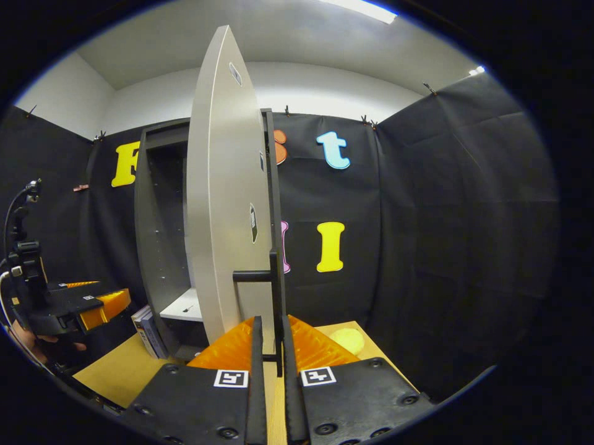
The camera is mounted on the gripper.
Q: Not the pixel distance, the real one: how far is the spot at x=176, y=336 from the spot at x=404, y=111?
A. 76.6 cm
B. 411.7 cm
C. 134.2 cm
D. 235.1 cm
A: C
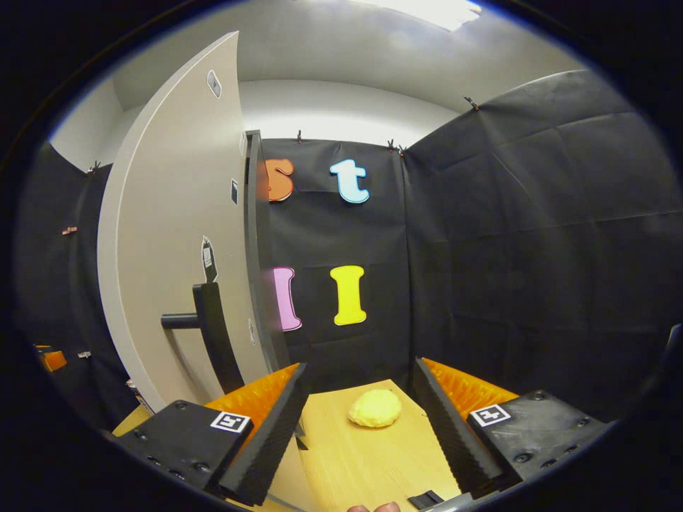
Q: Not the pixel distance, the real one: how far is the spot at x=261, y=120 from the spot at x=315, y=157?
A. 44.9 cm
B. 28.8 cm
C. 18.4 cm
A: A
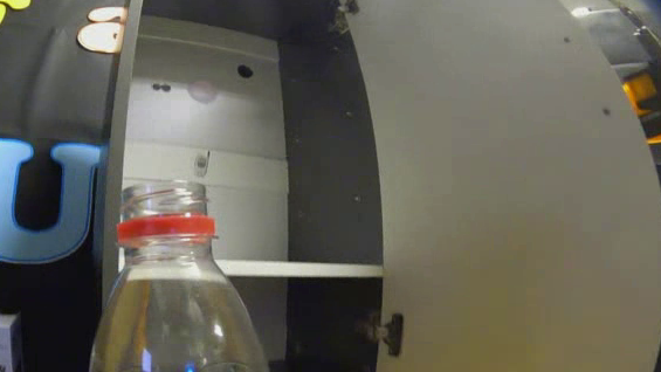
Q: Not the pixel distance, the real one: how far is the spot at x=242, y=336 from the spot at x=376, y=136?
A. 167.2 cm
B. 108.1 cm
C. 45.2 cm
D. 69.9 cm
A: C
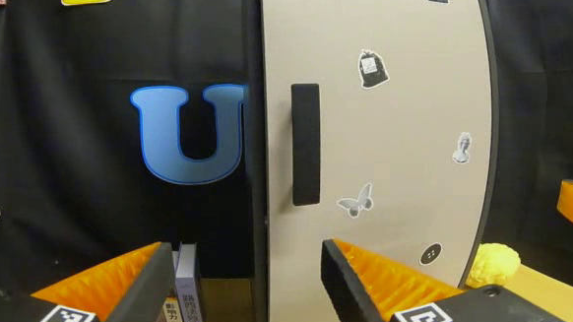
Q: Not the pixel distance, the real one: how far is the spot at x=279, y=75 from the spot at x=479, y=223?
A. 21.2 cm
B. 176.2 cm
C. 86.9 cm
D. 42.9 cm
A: D
